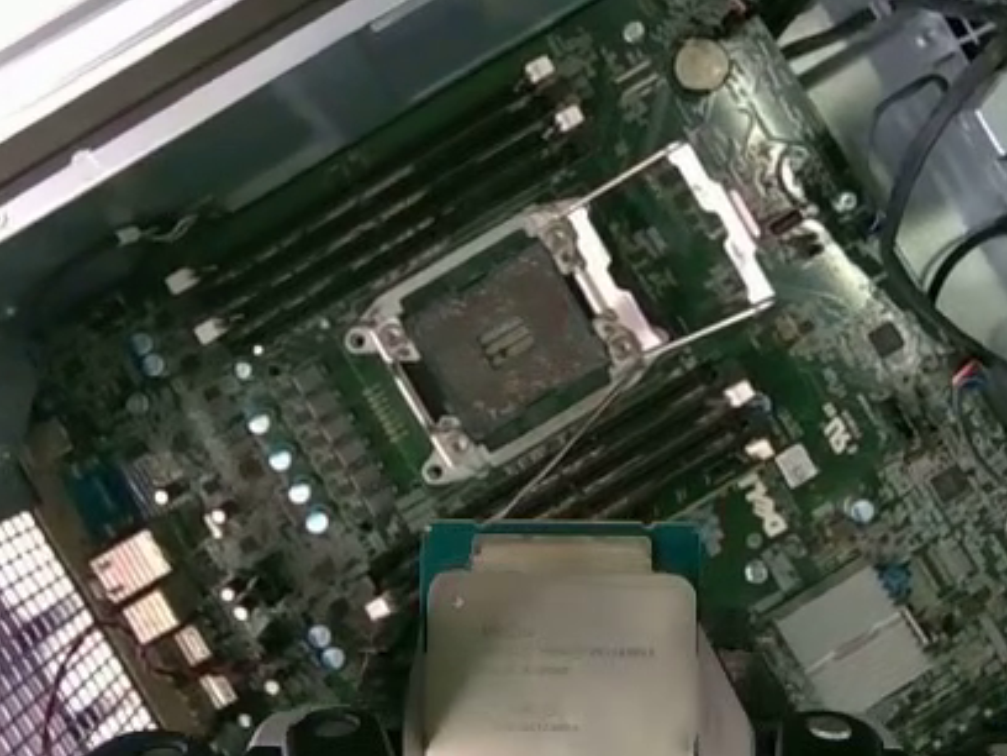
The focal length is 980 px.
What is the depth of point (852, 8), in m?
0.383
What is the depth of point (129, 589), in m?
0.328
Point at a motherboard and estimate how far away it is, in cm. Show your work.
Pixel: (576, 295)
Opposite edges: (161, 688), (898, 308)
Span in pixels = sqrt((898 - 161)^2 + (688 - 308)^2) = 829 px
Real span ≈ 29.7 cm
Distance from the camera = focal length * real span / span in pixels = 980 * 29.7 / 829 = 35.1 cm
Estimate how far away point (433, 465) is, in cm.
35.8
